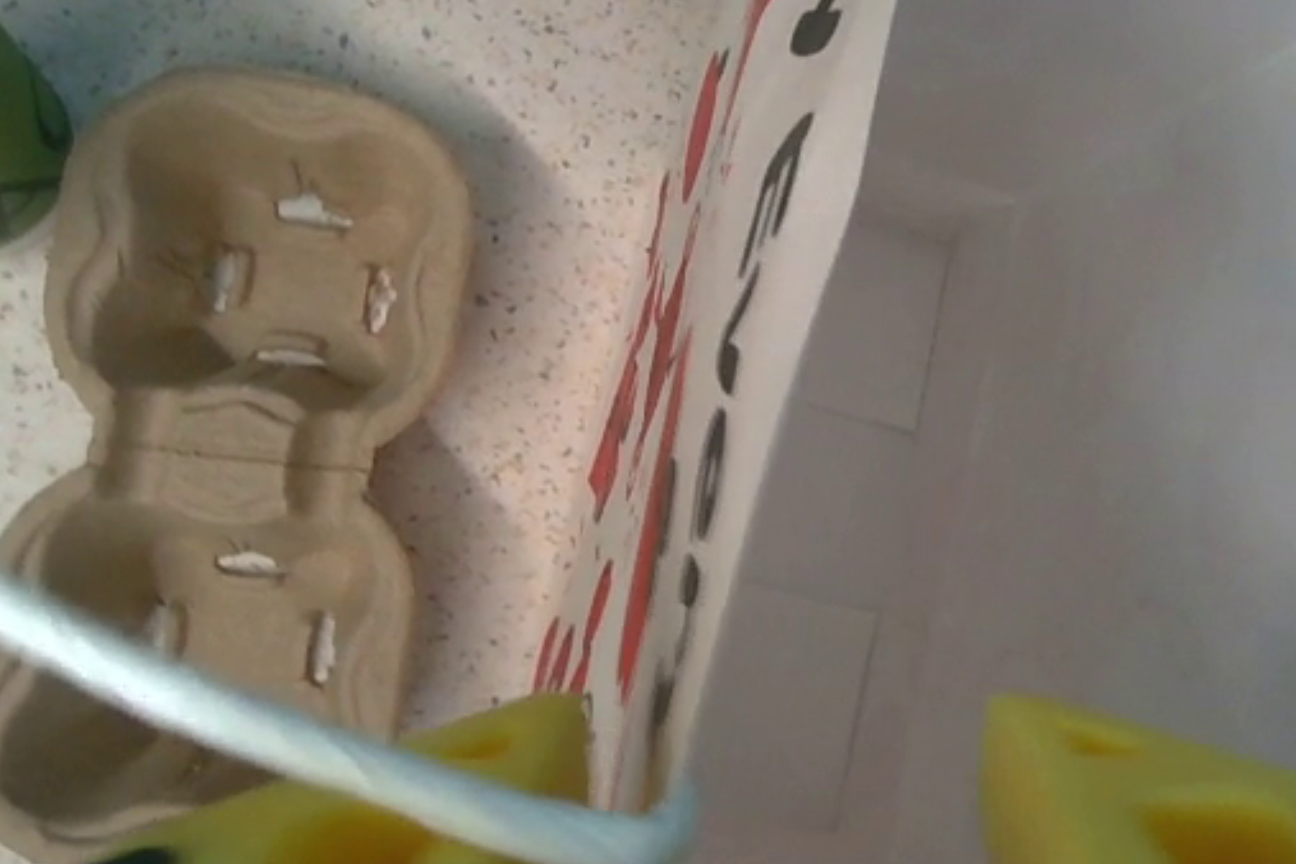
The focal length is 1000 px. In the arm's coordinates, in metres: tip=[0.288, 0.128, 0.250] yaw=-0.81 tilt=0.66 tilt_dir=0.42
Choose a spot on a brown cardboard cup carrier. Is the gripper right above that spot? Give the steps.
Brown cardboard cup carrier: at (264, 246)
Going straight down, the gripper lands at: (598, 595)
Error right in the image ≈ -0.107 m
Error up in the image ≈ 0.110 m
Image right, in the arm's axes = (cos(yaw), sin(yaw)) = (cos(-0.81), sin(-0.81)) = (0.689, -0.724)
Image up, in the arm's axes = (-sin(yaw), cos(yaw)) = (0.724, 0.689)
Move = error right * image right + error up * image up = -0.107 * (0.689, -0.724) + 0.110 * (0.724, 0.689) = (0.006, 0.153) m
Target = tip + move = (0.288, 0.128) + (0.006, 0.153) = (0.294, 0.281) m
Length of the move = sqrt(0.006^2 + 0.153^2) = 0.153 m
Lined up (within 0.02 m)? 0.153 >= 0.02, so no
